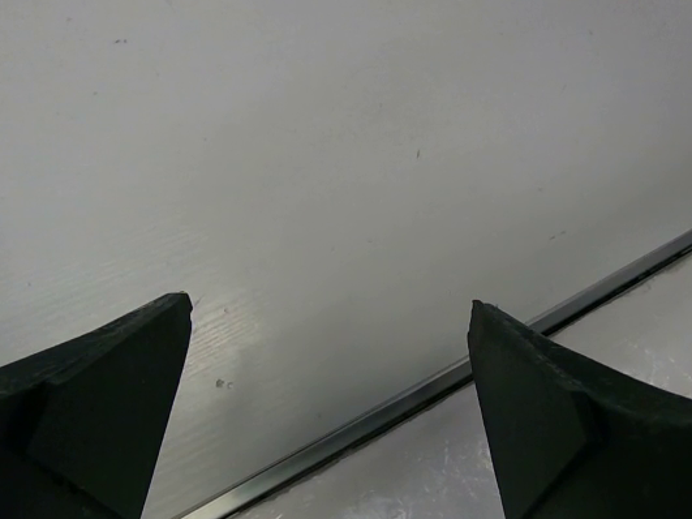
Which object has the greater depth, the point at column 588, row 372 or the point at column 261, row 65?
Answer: point at column 261, row 65
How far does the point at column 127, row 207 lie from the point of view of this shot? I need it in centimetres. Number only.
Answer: 25.9
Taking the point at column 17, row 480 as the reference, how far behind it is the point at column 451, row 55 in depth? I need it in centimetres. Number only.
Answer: 22.9
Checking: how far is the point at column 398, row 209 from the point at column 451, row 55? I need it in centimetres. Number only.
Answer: 10.4
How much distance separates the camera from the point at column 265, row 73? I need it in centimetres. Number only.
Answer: 28.5
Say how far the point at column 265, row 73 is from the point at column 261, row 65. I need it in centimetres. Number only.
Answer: 0.5
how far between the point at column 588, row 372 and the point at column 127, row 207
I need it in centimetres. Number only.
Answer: 23.3
